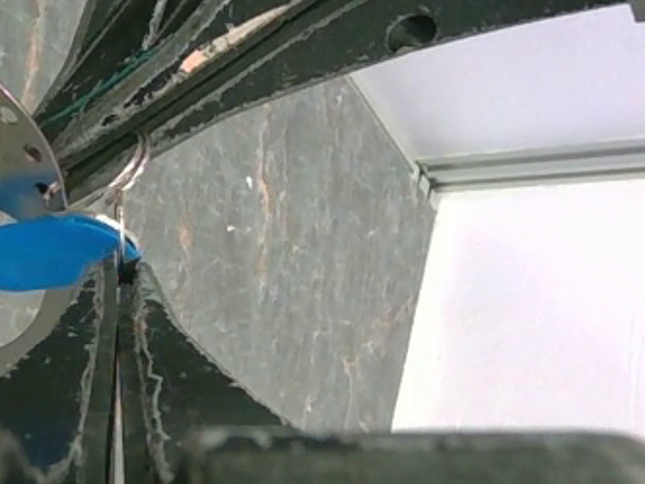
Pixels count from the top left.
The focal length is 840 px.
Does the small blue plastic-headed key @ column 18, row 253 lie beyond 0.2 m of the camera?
No.
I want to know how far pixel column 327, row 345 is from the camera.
Estimated at 0.78 m.
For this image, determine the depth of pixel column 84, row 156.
Its depth is about 0.16 m.
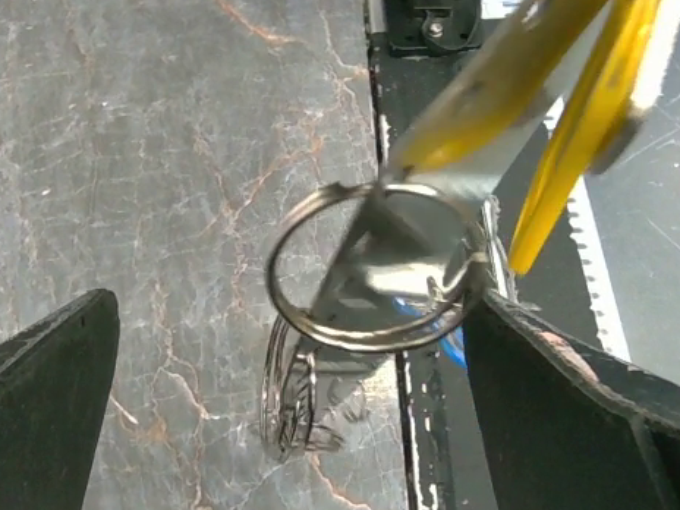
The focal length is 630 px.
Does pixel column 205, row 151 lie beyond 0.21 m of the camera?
Yes.
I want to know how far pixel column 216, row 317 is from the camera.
Estimated at 0.38 m.
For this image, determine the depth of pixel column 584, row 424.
Its depth is about 0.09 m.
